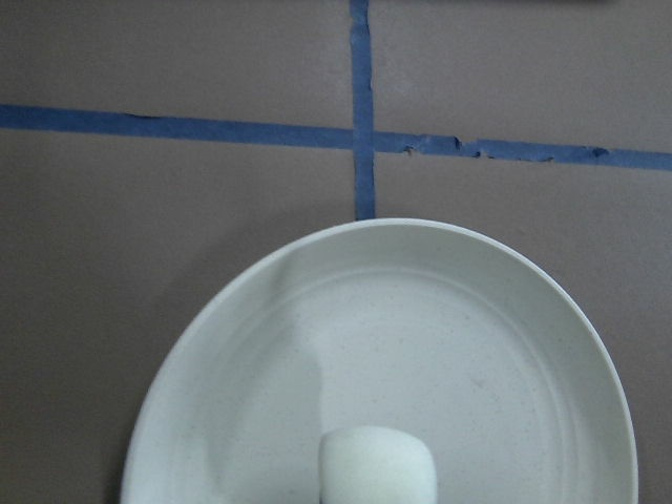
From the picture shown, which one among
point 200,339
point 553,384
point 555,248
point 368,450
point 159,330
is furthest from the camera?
point 555,248

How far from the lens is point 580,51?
267 millimetres

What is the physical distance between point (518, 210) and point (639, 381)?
10.8 cm

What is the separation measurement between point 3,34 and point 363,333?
7.68 inches

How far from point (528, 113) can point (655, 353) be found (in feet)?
0.461

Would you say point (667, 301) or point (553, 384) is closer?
point (553, 384)

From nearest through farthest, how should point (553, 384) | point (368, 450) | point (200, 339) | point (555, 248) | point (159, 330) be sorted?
1. point (368, 450)
2. point (200, 339)
3. point (159, 330)
4. point (553, 384)
5. point (555, 248)

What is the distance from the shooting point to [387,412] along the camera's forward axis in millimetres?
211

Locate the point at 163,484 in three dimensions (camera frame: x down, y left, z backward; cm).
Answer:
(8.3, 6.2, -17.5)

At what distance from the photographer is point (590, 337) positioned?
216 mm

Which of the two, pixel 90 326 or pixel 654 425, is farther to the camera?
pixel 654 425

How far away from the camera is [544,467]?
0.222 m

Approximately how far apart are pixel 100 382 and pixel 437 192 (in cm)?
16.8

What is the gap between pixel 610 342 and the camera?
0.808 ft

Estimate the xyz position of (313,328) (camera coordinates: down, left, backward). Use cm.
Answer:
(3.1, 1.0, -20.6)

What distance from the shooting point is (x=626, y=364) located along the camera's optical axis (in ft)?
0.809

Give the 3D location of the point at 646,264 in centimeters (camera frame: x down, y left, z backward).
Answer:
(0.5, -16.5, -25.8)

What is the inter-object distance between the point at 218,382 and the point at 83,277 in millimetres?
69

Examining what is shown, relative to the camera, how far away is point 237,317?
0.612 feet

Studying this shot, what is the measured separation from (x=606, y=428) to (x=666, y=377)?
0.063 metres

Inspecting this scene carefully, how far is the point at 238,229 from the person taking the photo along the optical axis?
211 mm

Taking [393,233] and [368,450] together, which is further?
[393,233]

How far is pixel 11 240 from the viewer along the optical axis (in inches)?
7.47
